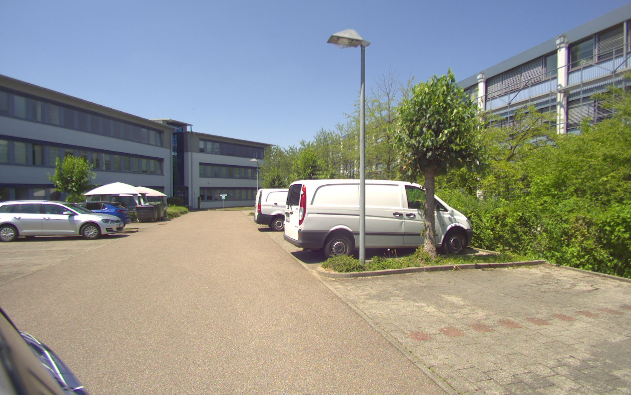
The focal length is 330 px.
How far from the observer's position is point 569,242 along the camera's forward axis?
7.14 m

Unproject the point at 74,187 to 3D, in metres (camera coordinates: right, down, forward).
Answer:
(-10.46, -0.39, 14.52)

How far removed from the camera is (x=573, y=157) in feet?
24.4

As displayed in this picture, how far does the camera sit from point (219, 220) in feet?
70.8

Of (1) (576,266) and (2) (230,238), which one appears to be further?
(2) (230,238)

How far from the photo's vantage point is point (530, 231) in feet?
26.5

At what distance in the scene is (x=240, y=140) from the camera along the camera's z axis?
49.7 meters

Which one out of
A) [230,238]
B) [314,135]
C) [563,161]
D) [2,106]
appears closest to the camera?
[563,161]

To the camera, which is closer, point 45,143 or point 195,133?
point 45,143

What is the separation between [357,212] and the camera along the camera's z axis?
24.8ft

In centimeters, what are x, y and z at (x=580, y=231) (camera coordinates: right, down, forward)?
(557, 70, 675)

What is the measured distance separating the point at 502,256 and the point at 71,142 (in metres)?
32.0

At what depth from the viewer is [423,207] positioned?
7969 mm

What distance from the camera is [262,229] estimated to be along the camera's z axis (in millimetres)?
14975

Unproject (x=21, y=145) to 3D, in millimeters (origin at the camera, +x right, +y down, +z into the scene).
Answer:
(-20938, -3539, 23746)

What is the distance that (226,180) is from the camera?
47.8 meters

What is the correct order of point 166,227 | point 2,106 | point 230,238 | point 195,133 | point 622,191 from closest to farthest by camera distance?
point 622,191, point 230,238, point 166,227, point 2,106, point 195,133

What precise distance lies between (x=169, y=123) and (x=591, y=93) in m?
42.4

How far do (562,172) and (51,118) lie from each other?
33.2 metres

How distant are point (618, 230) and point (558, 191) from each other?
2.68 metres

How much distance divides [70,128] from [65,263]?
25.1 meters

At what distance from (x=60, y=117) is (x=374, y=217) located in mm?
29597

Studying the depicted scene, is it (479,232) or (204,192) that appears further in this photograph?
(204,192)
